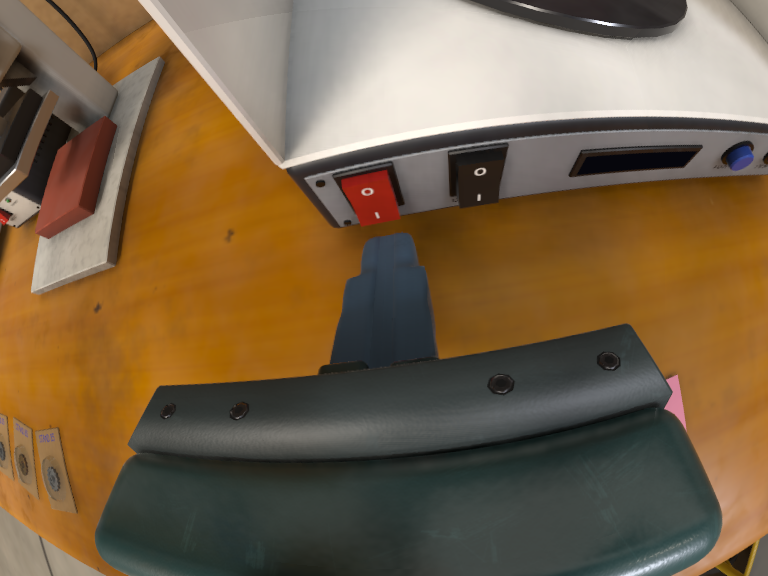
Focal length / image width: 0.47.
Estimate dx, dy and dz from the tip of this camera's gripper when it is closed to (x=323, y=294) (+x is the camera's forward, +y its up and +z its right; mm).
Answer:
(36, -17, -36)

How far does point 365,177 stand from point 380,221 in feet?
0.096

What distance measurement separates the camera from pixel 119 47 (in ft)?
1.117

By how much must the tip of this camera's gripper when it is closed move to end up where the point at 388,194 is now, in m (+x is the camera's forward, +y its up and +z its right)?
(-0.009, 0.024, -0.002)

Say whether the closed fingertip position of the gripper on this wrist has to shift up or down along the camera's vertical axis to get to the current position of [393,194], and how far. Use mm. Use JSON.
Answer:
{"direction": "up", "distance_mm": 24}

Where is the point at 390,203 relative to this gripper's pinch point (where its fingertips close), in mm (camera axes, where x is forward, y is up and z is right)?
(-3, 22, -1)

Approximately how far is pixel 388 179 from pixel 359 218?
0.029 meters

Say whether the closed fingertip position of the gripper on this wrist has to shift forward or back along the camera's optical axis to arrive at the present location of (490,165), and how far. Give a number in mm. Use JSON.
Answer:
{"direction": "back", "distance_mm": 24}

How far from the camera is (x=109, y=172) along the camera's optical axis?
0.240m

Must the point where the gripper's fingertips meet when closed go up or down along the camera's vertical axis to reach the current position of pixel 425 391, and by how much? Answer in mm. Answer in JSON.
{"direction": "down", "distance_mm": 32}

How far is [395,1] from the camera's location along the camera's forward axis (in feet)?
0.454

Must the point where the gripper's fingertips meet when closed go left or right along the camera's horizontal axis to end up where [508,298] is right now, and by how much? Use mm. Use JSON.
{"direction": "right", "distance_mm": 58}

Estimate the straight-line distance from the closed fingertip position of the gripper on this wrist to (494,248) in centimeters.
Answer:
5.9

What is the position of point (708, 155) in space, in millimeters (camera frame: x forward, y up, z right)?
(126, 71, 173)

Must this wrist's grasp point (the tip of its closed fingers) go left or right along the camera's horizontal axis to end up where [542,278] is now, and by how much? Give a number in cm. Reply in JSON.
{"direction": "right", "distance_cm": 7.7}

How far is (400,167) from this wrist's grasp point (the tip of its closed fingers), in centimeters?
3.8

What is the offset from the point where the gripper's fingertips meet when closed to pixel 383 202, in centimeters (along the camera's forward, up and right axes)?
(-0.4, 2.2, -0.4)

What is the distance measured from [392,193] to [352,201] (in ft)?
0.055

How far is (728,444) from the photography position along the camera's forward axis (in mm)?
124

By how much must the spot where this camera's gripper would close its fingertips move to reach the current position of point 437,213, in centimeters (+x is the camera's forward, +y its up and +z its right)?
(3.5, 2.6, 2.5)
